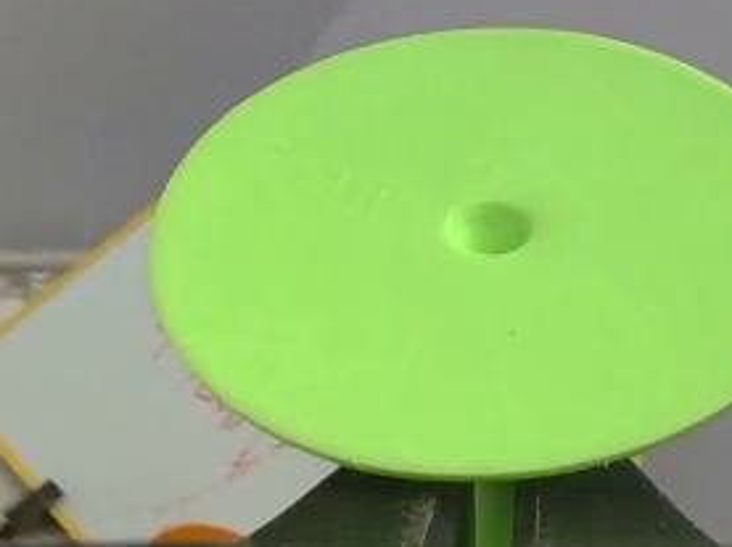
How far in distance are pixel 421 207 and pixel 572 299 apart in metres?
0.021

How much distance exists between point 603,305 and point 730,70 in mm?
624

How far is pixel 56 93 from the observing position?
767 mm

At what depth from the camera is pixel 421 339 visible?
0.100 meters

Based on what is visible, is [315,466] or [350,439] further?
[315,466]

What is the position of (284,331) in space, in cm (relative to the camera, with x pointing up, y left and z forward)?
(-0.6, 0.7, 10.3)

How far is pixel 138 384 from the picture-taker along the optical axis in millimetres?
676

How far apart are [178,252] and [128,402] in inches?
22.79

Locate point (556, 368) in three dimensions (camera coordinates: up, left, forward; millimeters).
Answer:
(-9, -18, 94)

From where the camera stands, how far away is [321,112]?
0.127 metres

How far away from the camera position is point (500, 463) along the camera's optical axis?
0.089m

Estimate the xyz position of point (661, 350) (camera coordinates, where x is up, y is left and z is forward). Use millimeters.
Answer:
(-7, -27, 93)

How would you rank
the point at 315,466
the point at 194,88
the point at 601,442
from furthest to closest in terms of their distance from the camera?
1. the point at 194,88
2. the point at 315,466
3. the point at 601,442

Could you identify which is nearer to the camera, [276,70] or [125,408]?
[125,408]

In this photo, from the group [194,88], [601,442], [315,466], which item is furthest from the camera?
[194,88]

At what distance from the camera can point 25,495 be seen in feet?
2.117

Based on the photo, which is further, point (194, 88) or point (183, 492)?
point (194, 88)

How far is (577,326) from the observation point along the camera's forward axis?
97mm

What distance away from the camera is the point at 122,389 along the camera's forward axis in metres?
0.676

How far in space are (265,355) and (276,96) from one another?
41mm

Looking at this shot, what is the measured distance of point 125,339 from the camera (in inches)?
27.04

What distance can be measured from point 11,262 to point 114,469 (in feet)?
0.829
